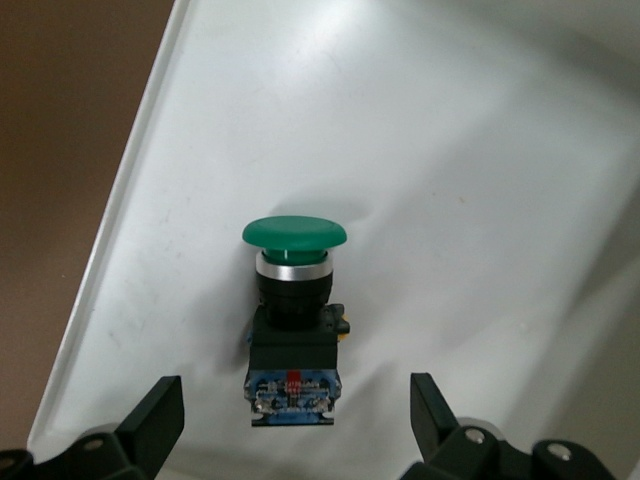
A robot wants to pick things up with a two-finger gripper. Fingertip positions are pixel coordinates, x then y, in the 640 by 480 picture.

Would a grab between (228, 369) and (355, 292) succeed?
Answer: Yes

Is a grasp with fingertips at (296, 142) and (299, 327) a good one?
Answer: No

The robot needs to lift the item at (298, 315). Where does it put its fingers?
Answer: [[229, 307], [369, 309]]

